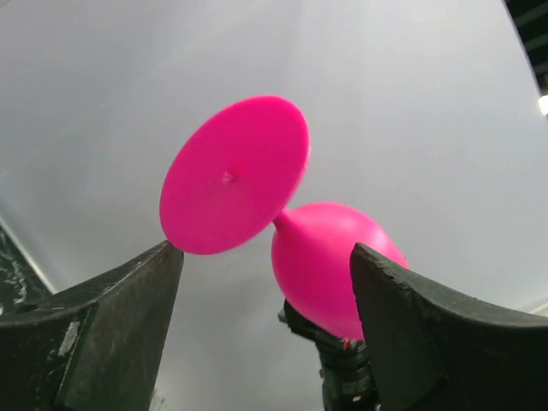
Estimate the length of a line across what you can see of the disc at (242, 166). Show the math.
Real size ≈ 7.0 cm
Endpoints: (169, 240), (299, 110)
Size in pixels = √((299 - 169)² + (240 - 110)²) = 184 px
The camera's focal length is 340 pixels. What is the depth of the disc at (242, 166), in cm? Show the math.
Distance = focal length × real size / size in pixels = 340 × 7.0 / 184 = 12.9 cm
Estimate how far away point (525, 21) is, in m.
2.671
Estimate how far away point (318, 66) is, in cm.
57.3
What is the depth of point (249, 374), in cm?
68.2
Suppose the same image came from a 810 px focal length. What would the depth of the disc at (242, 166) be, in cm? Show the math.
Distance = focal length × real size / size in pixels = 810 × 7.0 / 184 = 30.8 cm
